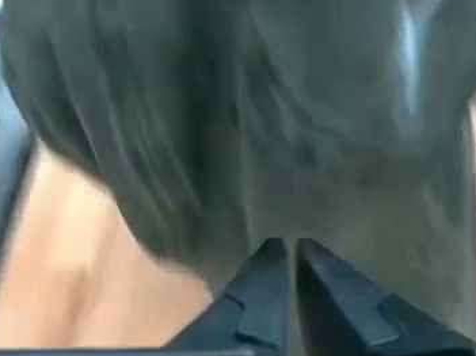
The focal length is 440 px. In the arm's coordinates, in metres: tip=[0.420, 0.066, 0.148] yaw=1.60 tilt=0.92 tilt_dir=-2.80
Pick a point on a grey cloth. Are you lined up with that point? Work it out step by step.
Grey cloth: pixel (311, 119)
Where the gripper would land, going straight down: (379, 338)
Error right in the image ≈ 0.008 m (measured in the arm's xy plane; from this camera angle, the point appears left of the landing spot)
Error up in the image ≈ 0.033 m
Image right, in the arm's axes = (cos(yaw), sin(yaw)) = (cos(1.60), sin(1.60)) = (-0.029, 1.000)
Image up, in the arm's axes = (-sin(yaw), cos(yaw)) = (-1.000, -0.029)
Move = error right × image right + error up × image up = 0.008 × (-0.029, 1.000) + 0.033 × (-1.000, -0.029) = (-0.033, 0.007) m
Target = tip + move = (0.420, 0.066) + (-0.033, 0.007) = (0.387, 0.073) m
Length of the move = √((-0.033)² + 0.007²) = 0.034 m
Lined up (within 0.02 m)? 0.034 ≥ 0.02, so no
